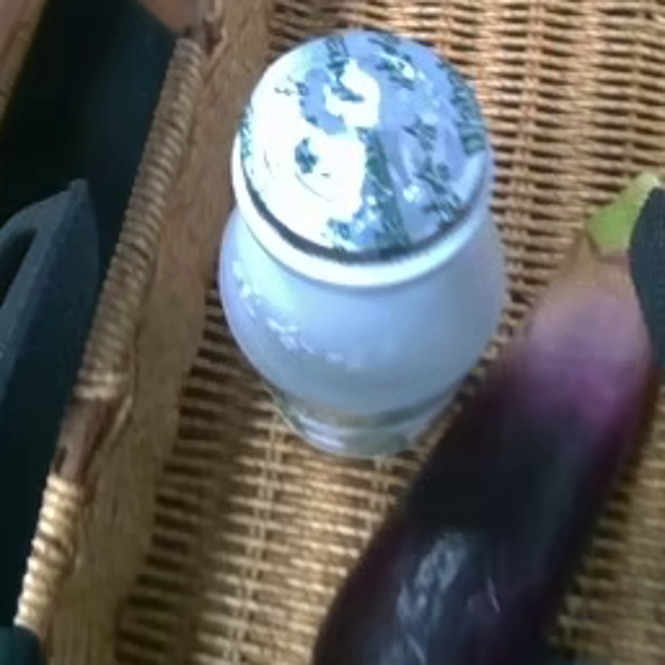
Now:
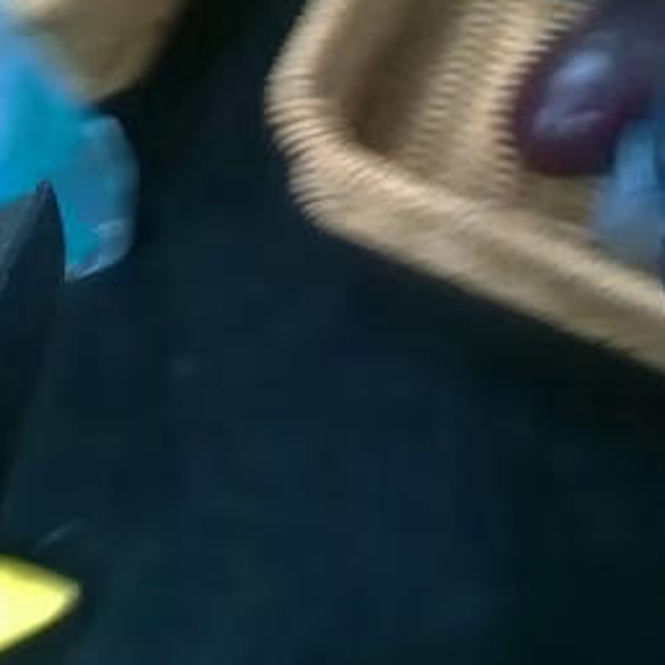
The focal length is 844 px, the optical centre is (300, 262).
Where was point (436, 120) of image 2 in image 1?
[232, 654]
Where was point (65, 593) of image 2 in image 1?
out of view
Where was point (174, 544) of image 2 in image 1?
out of view
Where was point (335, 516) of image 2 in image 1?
out of view
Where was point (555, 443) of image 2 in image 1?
out of view
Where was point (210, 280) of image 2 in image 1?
out of view
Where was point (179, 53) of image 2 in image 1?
out of view
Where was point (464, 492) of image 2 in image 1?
out of view
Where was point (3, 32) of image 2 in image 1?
out of view
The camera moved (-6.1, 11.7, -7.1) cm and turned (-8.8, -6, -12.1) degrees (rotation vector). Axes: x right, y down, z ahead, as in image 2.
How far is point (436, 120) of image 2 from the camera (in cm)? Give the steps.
In image 1: (232, 654)
Lens distortion: small
Corrected for the turn = (232, 654) rotated by (8.8, 6, 12.1) degrees = (259, 492)
Parallax in y = 492 − 120 = 372 px
Pixels from centre = 492 − 262 = 230 px
Depth = (focal length × move down − pixels from centre × move ahead) ÷ parallax = (844 × 11.7 − 230 × (-7.1)) ÷ 372 = (9874.8 − (-1633)) ÷ 372 = 11507.8 ÷ 372 = 30.9 cm
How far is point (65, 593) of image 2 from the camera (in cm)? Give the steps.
In image 1: out of view, so can't triangulate
Depth ≈ 28.6 cm
